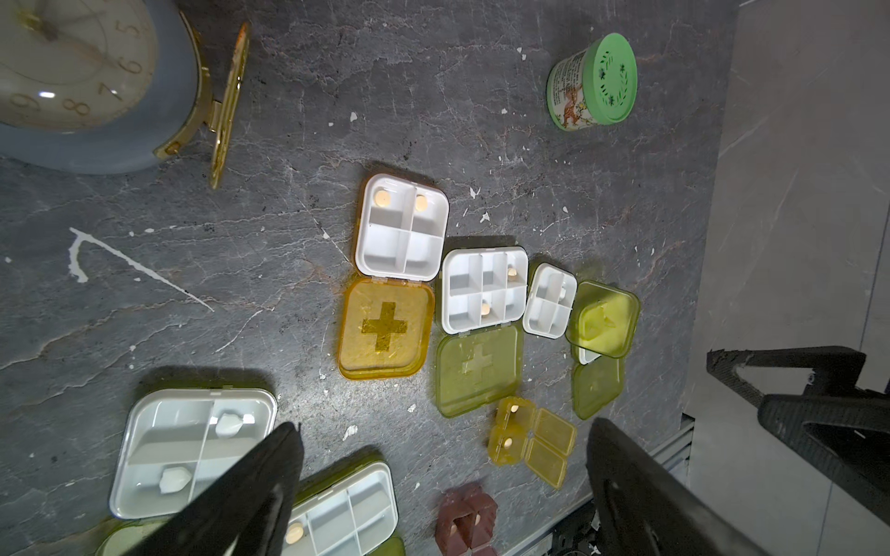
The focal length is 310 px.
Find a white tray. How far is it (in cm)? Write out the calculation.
Pixel: (400, 242)
Opposite edges: (359, 222), (444, 234)
Apparent size = sqrt((444 - 359)^2 + (234 - 222)^2) = 86 px
Real size: about 6.4 cm
Distance = focal length * real size / apparent size = 310 * 6.4 / 86 = 23.1 cm
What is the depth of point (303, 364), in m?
0.213
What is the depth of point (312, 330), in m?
0.213
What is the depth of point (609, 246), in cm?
39.0
